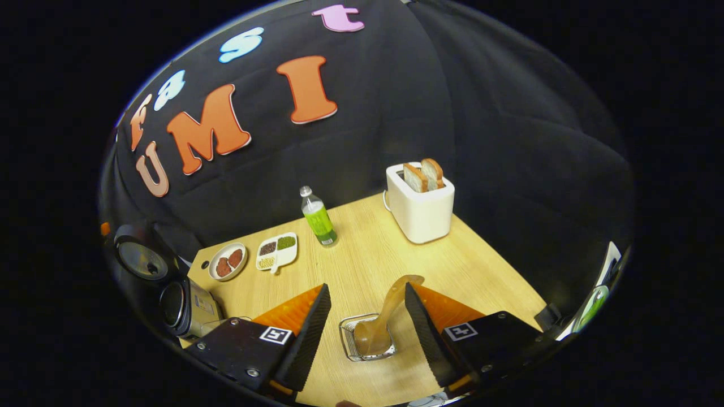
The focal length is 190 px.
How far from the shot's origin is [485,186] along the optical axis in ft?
2.09

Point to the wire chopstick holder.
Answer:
(349, 349)

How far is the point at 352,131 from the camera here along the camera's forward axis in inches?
23.09

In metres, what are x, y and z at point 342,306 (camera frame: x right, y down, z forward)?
(-0.045, 0.237, 0.332)

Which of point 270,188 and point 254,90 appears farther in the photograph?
point 270,188

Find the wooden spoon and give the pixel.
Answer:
[380,323]

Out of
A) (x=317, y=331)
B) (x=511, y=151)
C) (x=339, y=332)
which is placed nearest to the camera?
(x=317, y=331)

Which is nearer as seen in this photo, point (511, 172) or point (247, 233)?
point (511, 172)

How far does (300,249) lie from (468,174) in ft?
2.47

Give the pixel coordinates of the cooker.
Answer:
[186,302]

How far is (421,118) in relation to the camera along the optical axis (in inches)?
23.89

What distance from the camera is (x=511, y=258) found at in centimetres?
58.2

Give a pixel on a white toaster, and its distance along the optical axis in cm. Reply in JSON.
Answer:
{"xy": [419, 203], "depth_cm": 36.9}

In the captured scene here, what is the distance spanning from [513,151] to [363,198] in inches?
24.80

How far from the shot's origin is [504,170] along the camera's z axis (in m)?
0.52

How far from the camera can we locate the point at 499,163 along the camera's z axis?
52.4 centimetres

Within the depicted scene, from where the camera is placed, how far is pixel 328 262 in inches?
18.00

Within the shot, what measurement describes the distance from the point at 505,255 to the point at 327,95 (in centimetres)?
103.3

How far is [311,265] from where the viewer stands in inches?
17.99

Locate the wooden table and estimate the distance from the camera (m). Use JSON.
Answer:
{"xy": [481, 282], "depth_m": 0.295}

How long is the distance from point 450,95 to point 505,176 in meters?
0.44

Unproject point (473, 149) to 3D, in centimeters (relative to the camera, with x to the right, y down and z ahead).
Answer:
(45.4, -27.4, 61.6)

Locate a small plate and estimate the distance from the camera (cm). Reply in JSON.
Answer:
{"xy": [227, 263], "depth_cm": 49.9}
